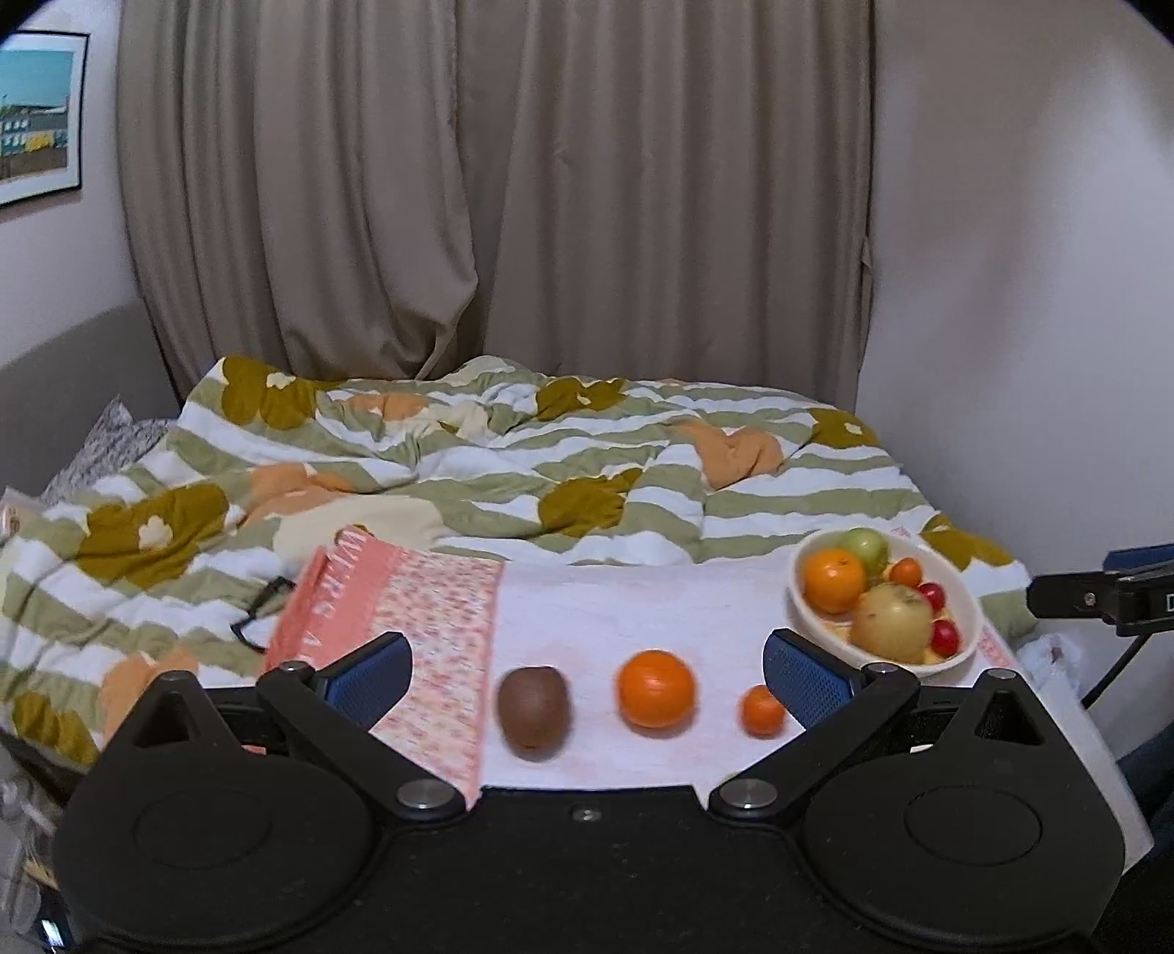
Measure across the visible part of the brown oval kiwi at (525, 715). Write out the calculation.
Real size ≈ 5.2 cm
Endpoints: (497, 721), (572, 706)
Apparent size = √((572 - 497)² + (721 - 706)²) = 76 px
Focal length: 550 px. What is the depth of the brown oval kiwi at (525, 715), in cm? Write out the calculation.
Distance from the camera = focal length · real size / apparent size = 550 · 5.2 / 76 = 37.6 cm
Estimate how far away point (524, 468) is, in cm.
101.1
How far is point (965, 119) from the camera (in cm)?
74.7
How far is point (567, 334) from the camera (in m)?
1.53
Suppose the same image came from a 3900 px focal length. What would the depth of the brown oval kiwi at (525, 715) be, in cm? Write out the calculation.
Distance from the camera = focal length · real size / apparent size = 3900 · 5.2 / 76 = 266.8 cm
